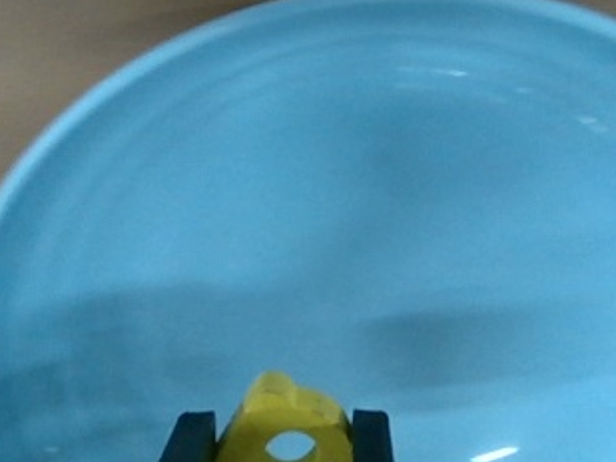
I need to know: is the spot at (184, 265) over 10 inches from the camera? (Y/N)
N
I need to know: is the spot at (76, 98) over 4 inches from the camera? (Y/N)
Y
I need to know: is the spot at (130, 198) over 2.8 inches from the camera? (Y/N)
Y
I need to know: is the spot at (28, 126) over 16 inches from the camera? (Y/N)
N
